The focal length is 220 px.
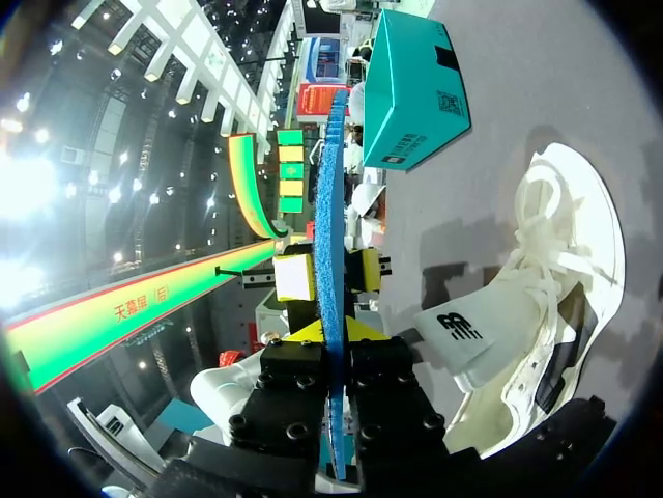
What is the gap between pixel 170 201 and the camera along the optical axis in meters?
4.734

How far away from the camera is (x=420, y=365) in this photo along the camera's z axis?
43.2 centimetres

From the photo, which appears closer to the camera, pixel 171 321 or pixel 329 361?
pixel 329 361

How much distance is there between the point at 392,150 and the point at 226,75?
26.250ft

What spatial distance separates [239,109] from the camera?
20.671 feet

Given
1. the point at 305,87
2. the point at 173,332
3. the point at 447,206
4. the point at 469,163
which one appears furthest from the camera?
the point at 305,87

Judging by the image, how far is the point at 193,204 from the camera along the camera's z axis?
559.5 cm

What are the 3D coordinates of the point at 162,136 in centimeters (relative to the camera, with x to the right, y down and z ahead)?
(-451.9, -271.1, 397.9)

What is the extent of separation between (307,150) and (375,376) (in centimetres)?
809.2

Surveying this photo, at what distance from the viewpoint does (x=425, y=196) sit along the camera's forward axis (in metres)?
0.499

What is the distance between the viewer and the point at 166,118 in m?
3.914

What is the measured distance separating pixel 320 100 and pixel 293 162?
2.405 metres

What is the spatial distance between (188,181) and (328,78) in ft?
17.931

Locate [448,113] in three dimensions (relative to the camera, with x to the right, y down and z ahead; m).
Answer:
(0.183, -0.201, 0.275)

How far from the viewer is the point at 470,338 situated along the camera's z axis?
80 mm

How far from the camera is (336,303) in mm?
77

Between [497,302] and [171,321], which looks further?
[171,321]

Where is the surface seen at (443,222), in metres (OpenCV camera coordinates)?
(0.221, -0.034, 0.401)

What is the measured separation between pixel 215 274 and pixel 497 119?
7410 millimetres

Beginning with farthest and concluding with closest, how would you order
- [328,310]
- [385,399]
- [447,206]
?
[447,206], [328,310], [385,399]

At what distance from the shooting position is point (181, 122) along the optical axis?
449.7 centimetres

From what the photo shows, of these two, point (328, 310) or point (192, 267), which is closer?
point (328, 310)

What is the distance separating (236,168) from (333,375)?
311.30 inches
